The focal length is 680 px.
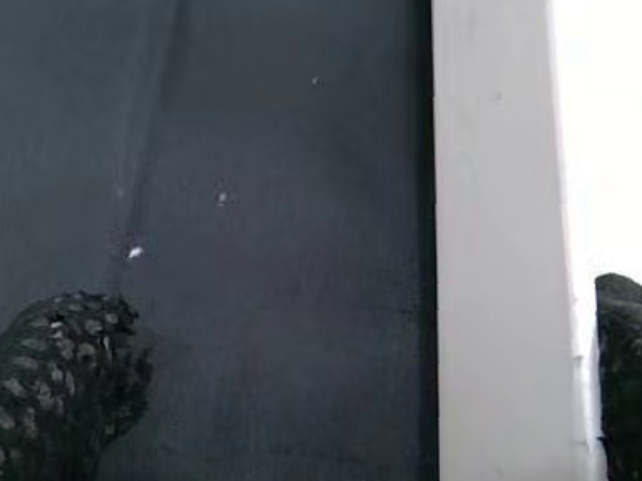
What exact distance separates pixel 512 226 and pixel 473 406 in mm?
27

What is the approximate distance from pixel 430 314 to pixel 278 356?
32 millimetres

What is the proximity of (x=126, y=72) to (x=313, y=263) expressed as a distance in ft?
0.17

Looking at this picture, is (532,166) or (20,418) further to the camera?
(532,166)

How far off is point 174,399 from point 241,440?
0.01 metres

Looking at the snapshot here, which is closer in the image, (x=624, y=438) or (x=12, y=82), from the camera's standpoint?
(x=624, y=438)

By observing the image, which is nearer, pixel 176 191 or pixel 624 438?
pixel 624 438

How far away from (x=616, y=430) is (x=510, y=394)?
16 mm

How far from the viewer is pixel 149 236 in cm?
11.9

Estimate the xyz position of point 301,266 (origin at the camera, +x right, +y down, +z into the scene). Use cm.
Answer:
(-0.4, 0.5, 12.8)

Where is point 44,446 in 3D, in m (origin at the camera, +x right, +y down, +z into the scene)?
(-0.029, 0.021, 0.067)

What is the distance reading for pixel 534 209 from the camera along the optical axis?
0.10m

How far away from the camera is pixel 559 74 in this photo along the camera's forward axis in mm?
102

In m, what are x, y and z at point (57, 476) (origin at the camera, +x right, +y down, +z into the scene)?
(-0.028, 0.025, 0.068)

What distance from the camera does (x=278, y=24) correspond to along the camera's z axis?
0.15 metres

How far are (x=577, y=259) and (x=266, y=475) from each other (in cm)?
5.9

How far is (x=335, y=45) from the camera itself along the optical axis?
15.1 centimetres

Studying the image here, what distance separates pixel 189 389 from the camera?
111 millimetres

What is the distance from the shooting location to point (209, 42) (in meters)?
0.14

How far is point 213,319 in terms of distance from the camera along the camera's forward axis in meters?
0.12

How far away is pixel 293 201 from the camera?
0.13m
